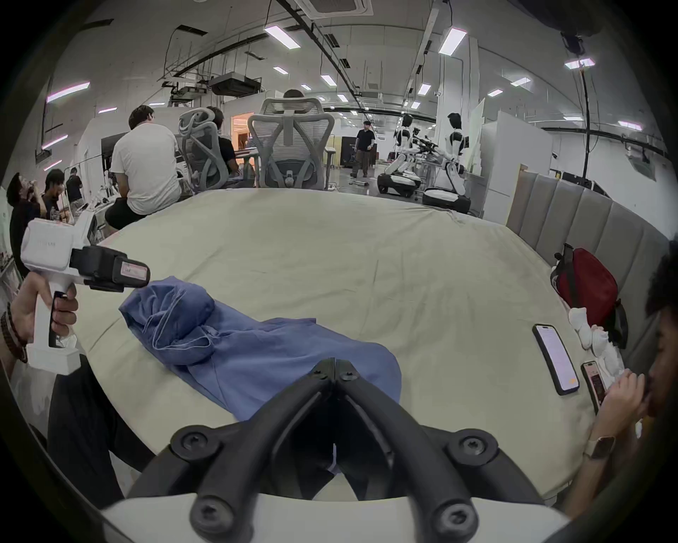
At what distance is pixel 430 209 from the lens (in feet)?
2.954

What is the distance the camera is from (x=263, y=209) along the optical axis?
726mm

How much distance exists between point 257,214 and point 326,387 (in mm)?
710

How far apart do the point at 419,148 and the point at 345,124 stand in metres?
4.746

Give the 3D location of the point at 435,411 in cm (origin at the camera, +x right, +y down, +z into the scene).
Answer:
(10.7, 15.6, 17.3)

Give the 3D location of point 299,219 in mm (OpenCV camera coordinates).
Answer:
(-129, -174, 640)

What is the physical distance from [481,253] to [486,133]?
3.301m

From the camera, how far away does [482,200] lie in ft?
7.811

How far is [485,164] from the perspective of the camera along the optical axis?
2.229 metres

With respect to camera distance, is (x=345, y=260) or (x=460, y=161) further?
(x=460, y=161)

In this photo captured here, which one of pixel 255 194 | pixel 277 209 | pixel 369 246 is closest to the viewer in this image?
pixel 369 246

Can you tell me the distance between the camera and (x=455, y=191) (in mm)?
2457

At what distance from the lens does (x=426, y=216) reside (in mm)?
782

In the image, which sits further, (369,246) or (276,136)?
(276,136)

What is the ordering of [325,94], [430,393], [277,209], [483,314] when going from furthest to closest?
[325,94] → [277,209] → [483,314] → [430,393]

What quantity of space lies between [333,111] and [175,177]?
23.716 ft

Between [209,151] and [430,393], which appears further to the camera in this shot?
[209,151]

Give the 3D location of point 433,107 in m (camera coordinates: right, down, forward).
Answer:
(3.247, -5.652, 4.898)

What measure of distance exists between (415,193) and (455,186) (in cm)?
108.6

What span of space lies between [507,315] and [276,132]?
1289 millimetres

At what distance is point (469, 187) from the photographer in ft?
8.945

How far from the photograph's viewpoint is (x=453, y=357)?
234mm

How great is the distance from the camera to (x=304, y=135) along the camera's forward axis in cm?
97.0
